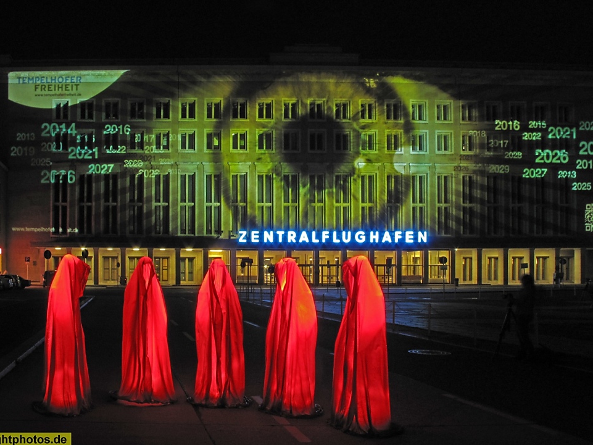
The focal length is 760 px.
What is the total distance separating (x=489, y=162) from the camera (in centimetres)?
7549

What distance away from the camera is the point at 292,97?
7475 cm

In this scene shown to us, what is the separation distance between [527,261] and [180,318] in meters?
56.7

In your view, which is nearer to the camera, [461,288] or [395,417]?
[395,417]

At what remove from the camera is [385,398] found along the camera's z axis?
7903 millimetres

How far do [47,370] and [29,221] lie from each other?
69.1 meters

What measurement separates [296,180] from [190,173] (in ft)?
34.1

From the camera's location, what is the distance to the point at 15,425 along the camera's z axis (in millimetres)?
7976

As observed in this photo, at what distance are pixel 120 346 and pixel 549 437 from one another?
11.5 meters

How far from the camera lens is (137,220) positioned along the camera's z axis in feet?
245

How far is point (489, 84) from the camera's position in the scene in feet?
247

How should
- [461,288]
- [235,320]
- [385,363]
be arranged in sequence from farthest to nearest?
1. [461,288]
2. [235,320]
3. [385,363]

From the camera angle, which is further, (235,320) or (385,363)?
(235,320)

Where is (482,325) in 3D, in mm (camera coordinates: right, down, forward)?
(6146, 3399, 25087)

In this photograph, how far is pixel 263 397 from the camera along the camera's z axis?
9.42 metres

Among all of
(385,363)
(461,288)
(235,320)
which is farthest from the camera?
(461,288)

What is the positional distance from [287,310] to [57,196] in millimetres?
69558

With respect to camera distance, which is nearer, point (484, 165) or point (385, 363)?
point (385, 363)

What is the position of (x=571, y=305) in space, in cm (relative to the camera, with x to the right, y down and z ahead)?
(1458, 438, 4029)

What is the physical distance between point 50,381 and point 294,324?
9.37 ft

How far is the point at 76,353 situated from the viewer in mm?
8759

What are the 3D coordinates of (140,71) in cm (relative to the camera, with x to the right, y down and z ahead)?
(-1508, -1461, 7362)

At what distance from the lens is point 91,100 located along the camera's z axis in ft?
243
